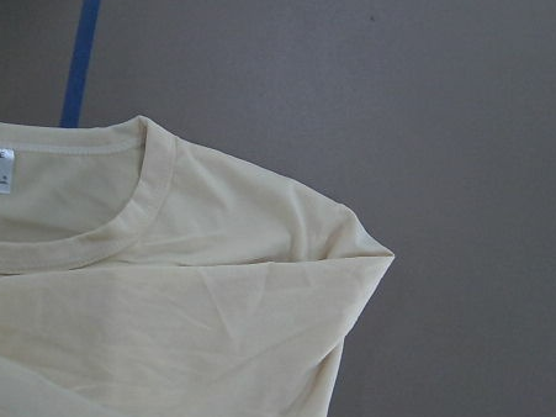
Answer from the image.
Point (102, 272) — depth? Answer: around 0.321 metres
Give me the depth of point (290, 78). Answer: around 0.383 metres
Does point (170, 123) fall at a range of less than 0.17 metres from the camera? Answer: no
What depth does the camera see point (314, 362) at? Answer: around 0.345 metres
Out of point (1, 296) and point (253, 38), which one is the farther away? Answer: point (253, 38)
